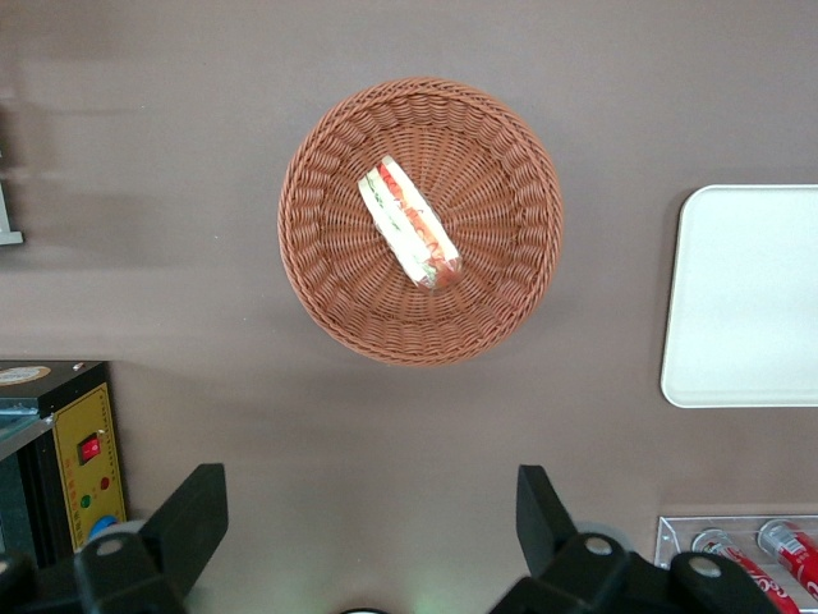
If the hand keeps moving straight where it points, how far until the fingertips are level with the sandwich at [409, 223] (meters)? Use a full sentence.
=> Looking down the gripper's axis, the fingertips are behind the sandwich at [409, 223] by 0.32 meters.
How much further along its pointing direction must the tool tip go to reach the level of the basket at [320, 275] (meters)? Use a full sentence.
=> Along where the gripper points, the separation between its tips and the basket at [320, 275] is 0.39 meters.
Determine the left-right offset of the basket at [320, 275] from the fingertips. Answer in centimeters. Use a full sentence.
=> The arm's lateral step to align the jaws with the basket at [320, 275] is 9 centimeters to the left.
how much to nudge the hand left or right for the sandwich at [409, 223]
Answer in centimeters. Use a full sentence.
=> I need to move sideways to line up with the sandwich at [409, 223], and the move is 1 centimeter to the right.
